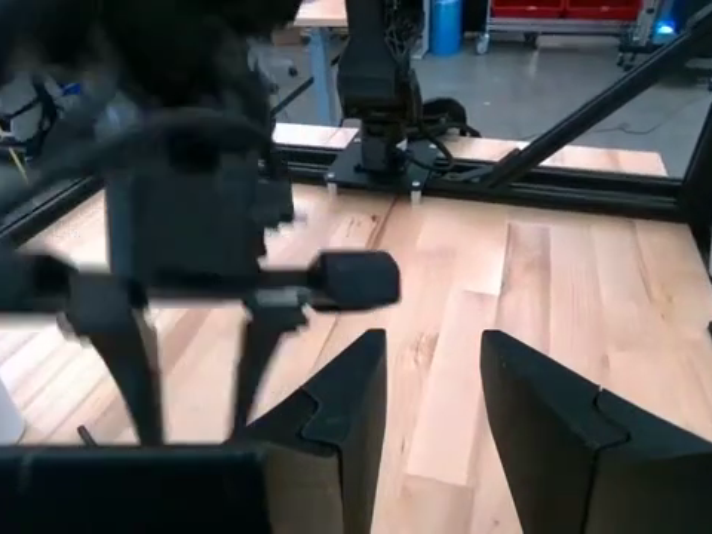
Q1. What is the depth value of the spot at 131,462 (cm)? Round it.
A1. 4 cm.

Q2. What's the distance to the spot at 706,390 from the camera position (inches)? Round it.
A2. 13 in.

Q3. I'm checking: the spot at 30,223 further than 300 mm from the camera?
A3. Yes.

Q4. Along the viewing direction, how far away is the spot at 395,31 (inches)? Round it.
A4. 19 in.

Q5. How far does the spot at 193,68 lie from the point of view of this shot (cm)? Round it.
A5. 20 cm.

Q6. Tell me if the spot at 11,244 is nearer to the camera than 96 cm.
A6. Yes.

